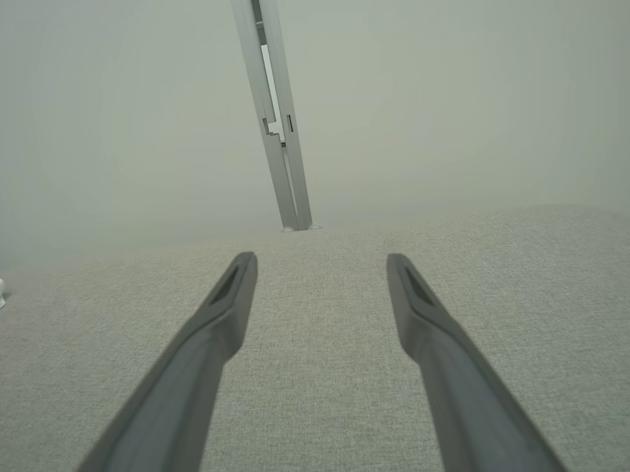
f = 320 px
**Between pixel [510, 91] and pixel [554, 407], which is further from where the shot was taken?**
pixel [510, 91]

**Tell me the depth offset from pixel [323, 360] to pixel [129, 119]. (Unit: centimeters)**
45.5

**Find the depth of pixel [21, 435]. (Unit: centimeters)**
23.3

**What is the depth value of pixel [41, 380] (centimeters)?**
27.8

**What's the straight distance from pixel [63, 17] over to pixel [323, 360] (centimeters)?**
83.2

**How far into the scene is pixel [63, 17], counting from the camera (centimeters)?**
62.0

